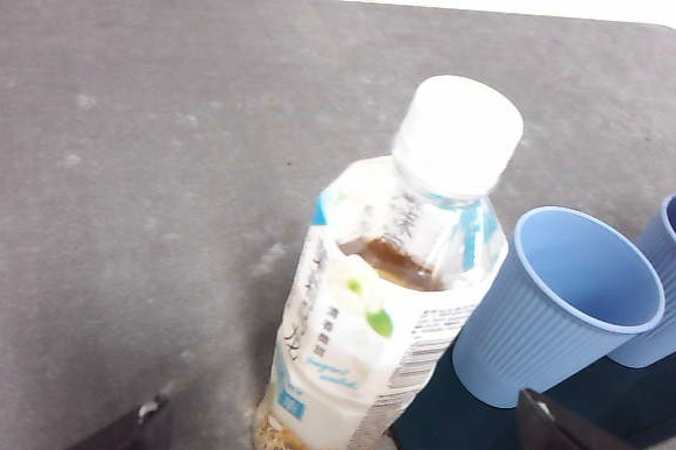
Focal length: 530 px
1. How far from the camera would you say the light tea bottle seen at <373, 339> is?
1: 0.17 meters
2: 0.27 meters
1
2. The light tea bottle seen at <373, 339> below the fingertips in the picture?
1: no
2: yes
1
